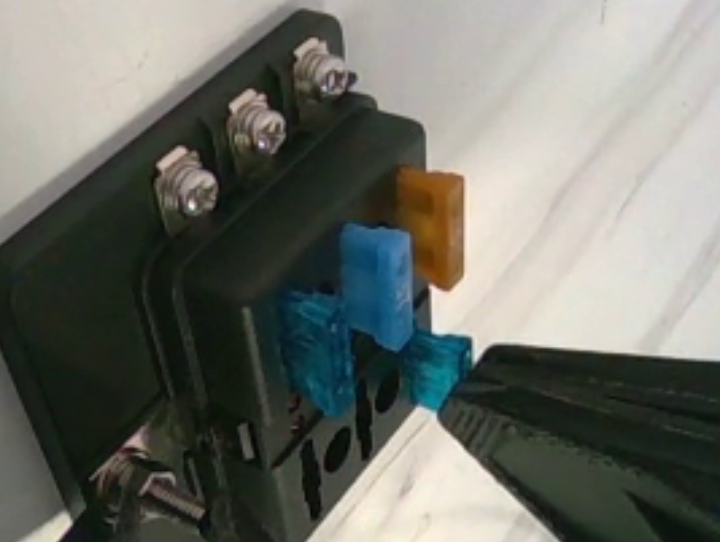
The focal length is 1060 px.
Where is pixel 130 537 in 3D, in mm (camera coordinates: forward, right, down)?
(126, -28, 33)

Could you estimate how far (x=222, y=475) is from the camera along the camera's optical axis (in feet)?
0.525

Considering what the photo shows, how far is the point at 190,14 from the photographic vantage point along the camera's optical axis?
0.464 feet

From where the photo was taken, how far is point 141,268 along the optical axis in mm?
140

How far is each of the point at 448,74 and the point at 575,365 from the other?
71 mm

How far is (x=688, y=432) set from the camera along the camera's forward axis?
0.485 ft

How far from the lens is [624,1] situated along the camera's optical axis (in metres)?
0.280

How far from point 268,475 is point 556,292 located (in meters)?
0.168

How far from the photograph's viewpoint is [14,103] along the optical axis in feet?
0.392

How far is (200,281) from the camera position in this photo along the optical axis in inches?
5.40

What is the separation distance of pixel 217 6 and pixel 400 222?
42 mm

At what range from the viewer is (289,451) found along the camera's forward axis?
0.157 m

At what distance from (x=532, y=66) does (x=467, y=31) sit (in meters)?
0.036

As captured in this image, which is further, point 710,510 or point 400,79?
point 400,79

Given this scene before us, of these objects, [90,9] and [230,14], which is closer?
[90,9]

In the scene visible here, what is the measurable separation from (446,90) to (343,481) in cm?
8.0

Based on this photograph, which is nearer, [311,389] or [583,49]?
[311,389]

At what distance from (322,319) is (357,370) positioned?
0.094 feet

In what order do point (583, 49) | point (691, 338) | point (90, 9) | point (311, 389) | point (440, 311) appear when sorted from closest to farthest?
point (90, 9) < point (311, 389) < point (440, 311) < point (583, 49) < point (691, 338)

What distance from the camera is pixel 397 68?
19.4 cm

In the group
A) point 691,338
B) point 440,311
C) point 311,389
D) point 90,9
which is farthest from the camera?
point 691,338

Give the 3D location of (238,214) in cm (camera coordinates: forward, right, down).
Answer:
(14.6, -1.7, -0.8)

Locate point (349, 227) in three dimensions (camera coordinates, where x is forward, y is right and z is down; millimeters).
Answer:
(151, -2, -6)
